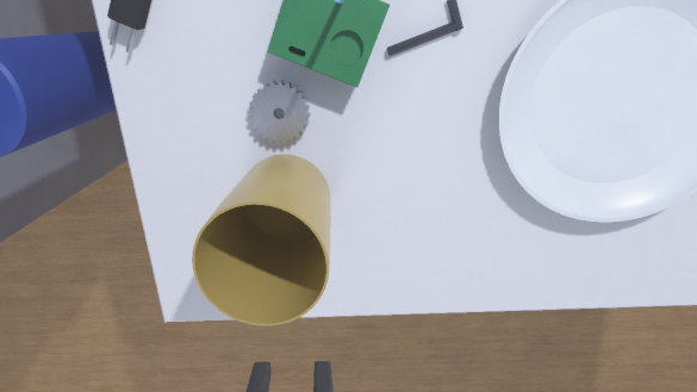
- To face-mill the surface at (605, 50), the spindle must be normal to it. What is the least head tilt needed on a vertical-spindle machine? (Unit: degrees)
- Around 0 deg.
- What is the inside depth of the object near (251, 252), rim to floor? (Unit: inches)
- Around 5.0 inches.
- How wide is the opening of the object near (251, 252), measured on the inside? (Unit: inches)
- Around 3.2 inches.
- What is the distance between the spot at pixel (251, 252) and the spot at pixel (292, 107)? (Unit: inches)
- Around 4.6 inches.
